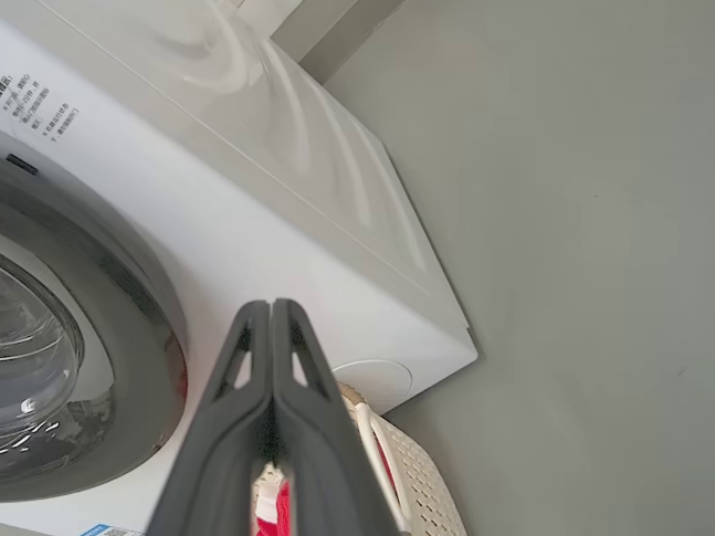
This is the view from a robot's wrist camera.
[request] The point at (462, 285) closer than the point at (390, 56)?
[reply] Yes.
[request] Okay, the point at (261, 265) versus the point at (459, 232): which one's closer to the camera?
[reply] The point at (261, 265).
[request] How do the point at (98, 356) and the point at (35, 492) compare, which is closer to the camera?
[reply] The point at (98, 356).
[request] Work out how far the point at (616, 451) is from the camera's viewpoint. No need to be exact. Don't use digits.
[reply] Forty-eight centimetres.
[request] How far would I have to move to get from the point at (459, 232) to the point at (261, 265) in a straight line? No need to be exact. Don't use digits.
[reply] Thirty-four centimetres.
